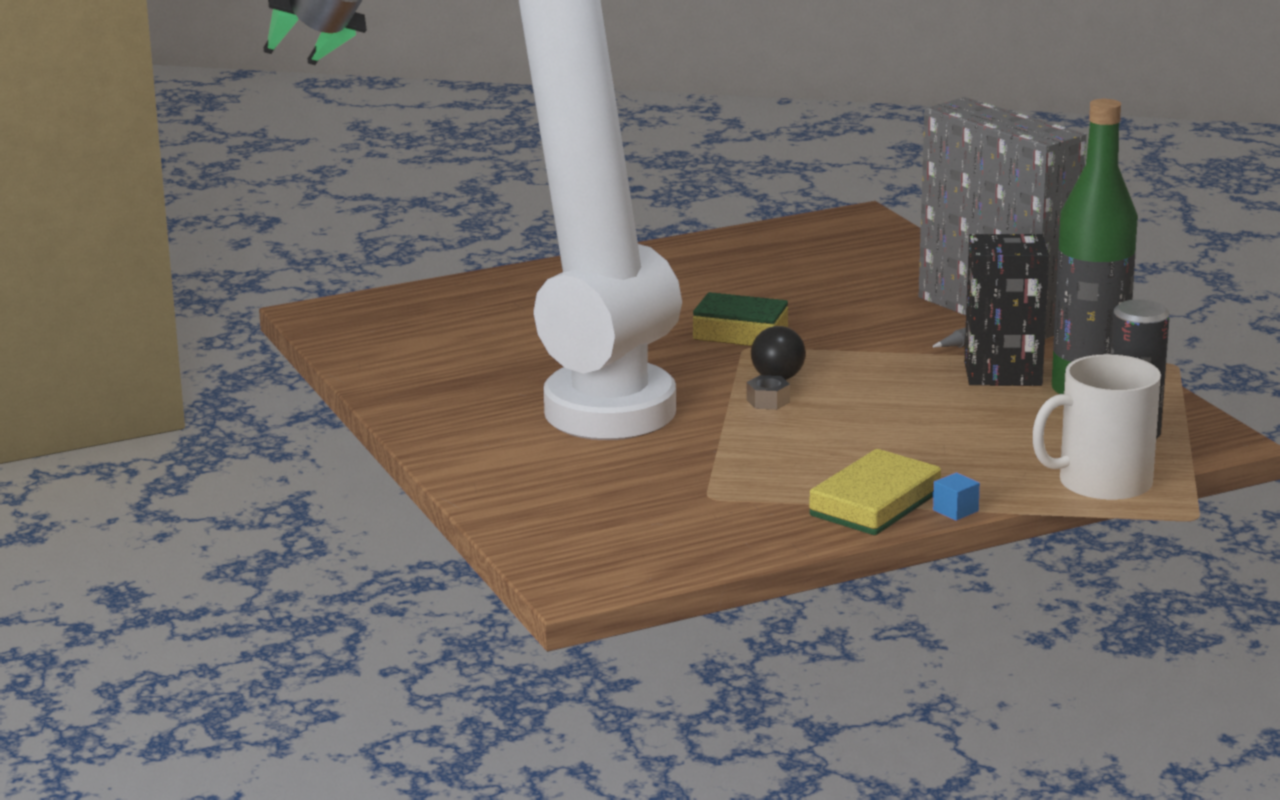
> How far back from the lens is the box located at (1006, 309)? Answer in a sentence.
From the viewpoint of this photo, the box located at (1006, 309) is 2.69 metres away.
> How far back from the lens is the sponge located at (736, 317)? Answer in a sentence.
From the viewpoint of this photo, the sponge located at (736, 317) is 2.82 metres away.
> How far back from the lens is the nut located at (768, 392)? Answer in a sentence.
From the viewpoint of this photo, the nut located at (768, 392) is 2.67 metres away.
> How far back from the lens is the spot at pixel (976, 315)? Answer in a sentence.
From the viewpoint of this photo, the spot at pixel (976, 315) is 2.69 metres away.
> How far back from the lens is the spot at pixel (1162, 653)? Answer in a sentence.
From the viewpoint of this photo, the spot at pixel (1162, 653) is 3.79 metres away.
